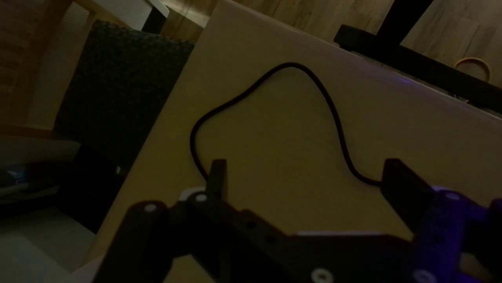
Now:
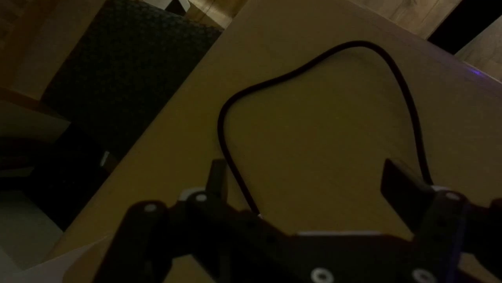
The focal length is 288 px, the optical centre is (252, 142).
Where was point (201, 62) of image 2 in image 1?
[170, 95]
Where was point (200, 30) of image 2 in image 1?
[176, 46]
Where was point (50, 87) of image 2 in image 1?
[58, 118]
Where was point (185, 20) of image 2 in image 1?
[162, 39]
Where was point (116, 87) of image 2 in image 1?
[113, 110]
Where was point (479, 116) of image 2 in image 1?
[390, 109]
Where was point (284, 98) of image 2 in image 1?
[238, 116]
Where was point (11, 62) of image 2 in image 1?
[22, 103]
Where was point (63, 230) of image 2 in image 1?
[95, 233]
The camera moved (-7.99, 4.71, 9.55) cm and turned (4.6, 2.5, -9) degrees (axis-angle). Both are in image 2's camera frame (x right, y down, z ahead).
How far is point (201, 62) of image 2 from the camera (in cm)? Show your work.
Match in image 1: (170, 95)
Lens distortion: small
Corrected for the turn = (170, 95) rotated by (-4.6, -2.5, 9) degrees = (164, 105)
Parallax in y = 105 - 62 = 43 px
Pixels from centre = 105 - 142 = -37 px
Depth = (focal length * move down - pixels from centre * move ahead) / parallax = (288 * 4.71 - (-37) * 9.55) / 43 = (1356.48 - (-353.35)) / 43 = 1709.83 / 43 = 39.8 cm
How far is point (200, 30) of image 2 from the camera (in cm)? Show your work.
Match in image 1: (176, 46)
Lens distortion: small
Corrected for the turn = (176, 46) rotated by (-4.6, -2.5, 9) degrees = (179, 59)
Parallax in y = 59 - 30 = 29 px
Pixels from centre = 59 - 142 = -83 px
Depth = (focal length * move down - pixels from centre * move ahead) / parallax = (288 * 4.71 - (-83) * 9.55) / 29 = (1356.48 - (-792.65)) / 29 = 2149.13 / 29 = 74.1 cm
